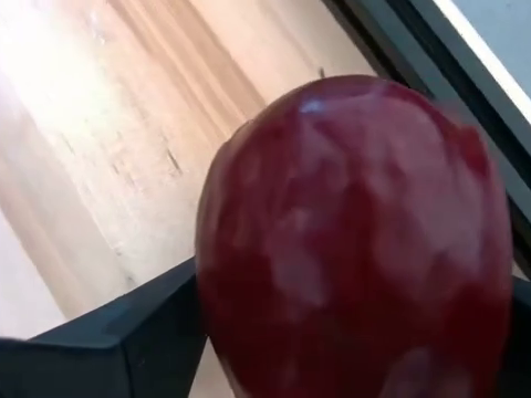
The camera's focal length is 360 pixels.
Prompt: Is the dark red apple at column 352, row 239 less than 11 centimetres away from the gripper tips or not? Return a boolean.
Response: True

